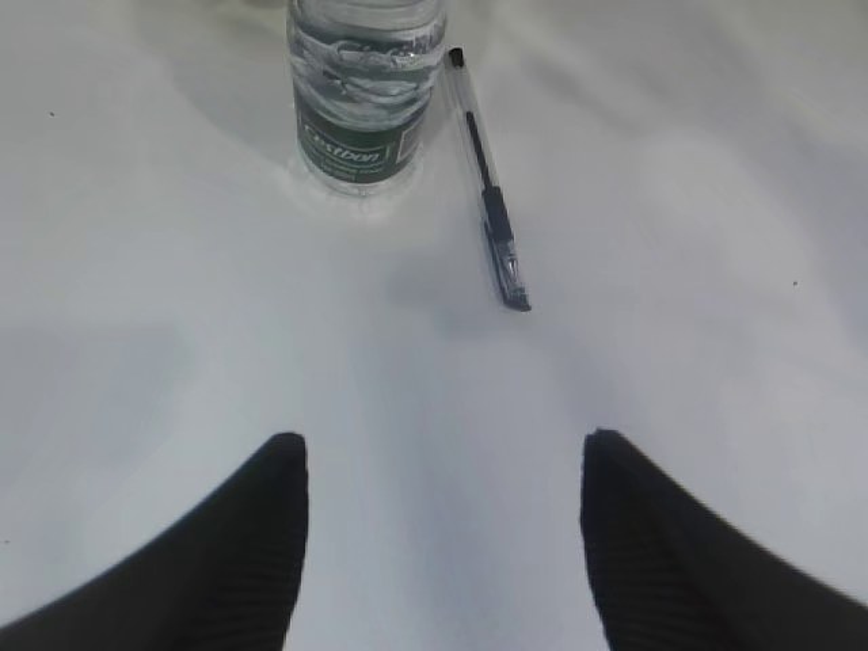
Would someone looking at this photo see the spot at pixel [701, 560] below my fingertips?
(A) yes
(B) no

A

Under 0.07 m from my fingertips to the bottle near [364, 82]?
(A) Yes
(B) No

B

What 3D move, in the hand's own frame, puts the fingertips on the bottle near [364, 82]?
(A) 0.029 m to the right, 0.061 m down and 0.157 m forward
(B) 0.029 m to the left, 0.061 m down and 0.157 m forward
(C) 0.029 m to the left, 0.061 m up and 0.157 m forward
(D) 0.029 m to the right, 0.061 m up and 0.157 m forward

C

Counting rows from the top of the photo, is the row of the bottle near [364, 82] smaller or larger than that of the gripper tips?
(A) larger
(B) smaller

B

